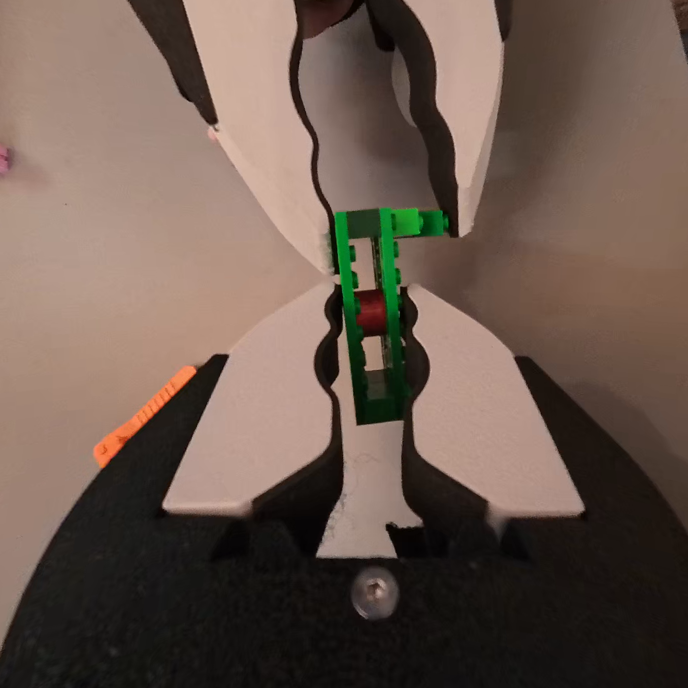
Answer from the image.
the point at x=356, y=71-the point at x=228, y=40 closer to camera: the point at x=228, y=40
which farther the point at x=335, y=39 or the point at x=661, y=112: the point at x=335, y=39
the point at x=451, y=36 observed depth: 9.9 centimeters
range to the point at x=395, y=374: 12.1 centimeters
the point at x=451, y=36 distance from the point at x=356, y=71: 11.5 centimeters
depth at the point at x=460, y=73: 10.3 centimeters
